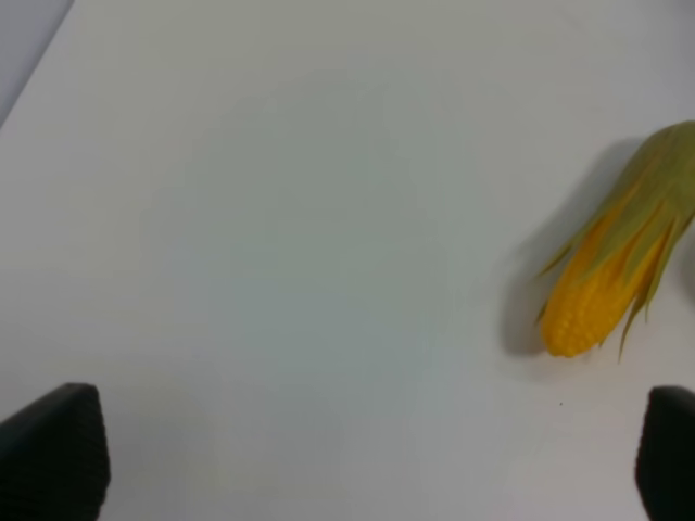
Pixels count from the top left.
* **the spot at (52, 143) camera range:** 45.2 cm
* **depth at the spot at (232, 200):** 43.0 cm
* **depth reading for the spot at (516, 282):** 40.4 cm
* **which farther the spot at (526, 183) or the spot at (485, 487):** the spot at (526, 183)
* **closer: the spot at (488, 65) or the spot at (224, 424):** the spot at (224, 424)
